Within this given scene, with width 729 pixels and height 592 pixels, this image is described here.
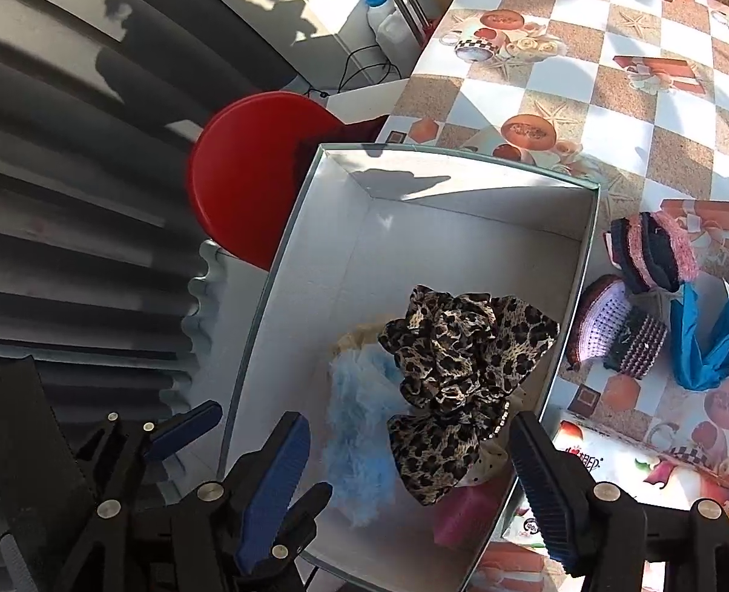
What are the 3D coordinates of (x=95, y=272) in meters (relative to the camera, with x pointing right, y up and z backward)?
(-0.753, 0.079, -0.845)

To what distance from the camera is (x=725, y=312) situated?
183 millimetres

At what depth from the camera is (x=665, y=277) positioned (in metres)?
0.194

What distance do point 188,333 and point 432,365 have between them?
3.823 feet

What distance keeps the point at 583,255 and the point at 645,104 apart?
0.739 ft

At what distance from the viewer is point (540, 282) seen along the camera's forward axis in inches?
10.66

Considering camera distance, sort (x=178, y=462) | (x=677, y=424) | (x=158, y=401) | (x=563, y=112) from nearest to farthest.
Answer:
(x=677, y=424)
(x=563, y=112)
(x=158, y=401)
(x=178, y=462)

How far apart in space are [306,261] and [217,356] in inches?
40.32

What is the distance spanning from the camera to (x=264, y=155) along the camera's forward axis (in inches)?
24.01

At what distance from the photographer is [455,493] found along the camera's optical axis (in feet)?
0.706

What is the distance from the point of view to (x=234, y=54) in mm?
911

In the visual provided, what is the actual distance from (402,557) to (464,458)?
0.113 meters

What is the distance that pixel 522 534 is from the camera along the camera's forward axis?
0.623ft

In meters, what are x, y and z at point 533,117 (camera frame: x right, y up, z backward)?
(0.153, 0.173, -0.298)

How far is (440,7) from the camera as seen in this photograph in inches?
32.48

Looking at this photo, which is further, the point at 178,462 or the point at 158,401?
the point at 178,462

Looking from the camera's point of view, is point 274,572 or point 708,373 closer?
point 274,572
